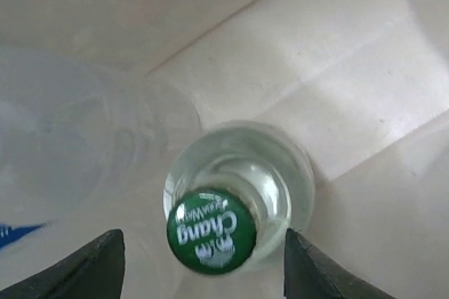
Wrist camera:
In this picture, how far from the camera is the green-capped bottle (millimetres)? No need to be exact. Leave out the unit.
136
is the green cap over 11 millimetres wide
Yes.
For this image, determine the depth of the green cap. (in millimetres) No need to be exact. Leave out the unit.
130
